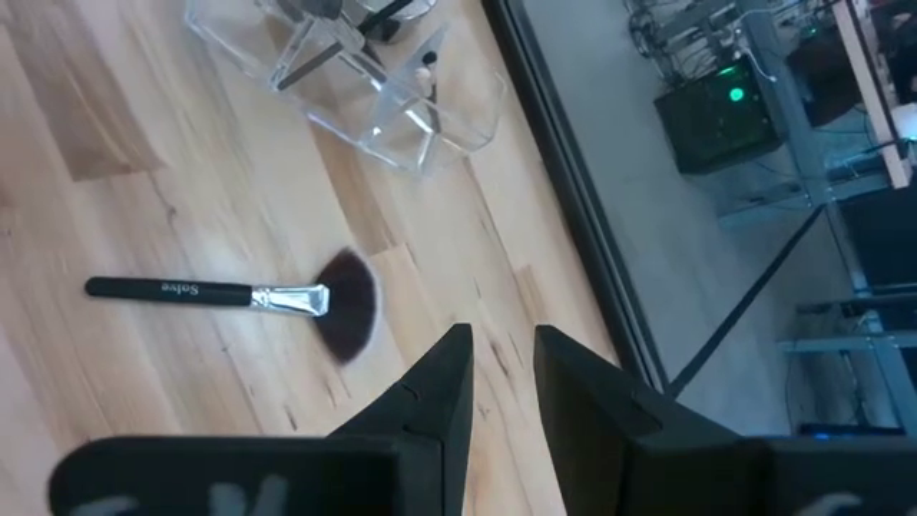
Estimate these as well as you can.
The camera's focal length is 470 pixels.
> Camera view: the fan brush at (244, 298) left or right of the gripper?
Hmm, left.
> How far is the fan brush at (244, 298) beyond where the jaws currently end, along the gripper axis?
133 mm in the pointing direction.
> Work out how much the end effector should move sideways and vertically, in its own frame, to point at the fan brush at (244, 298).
It's 128 mm to the left and 53 mm down in the gripper's frame.
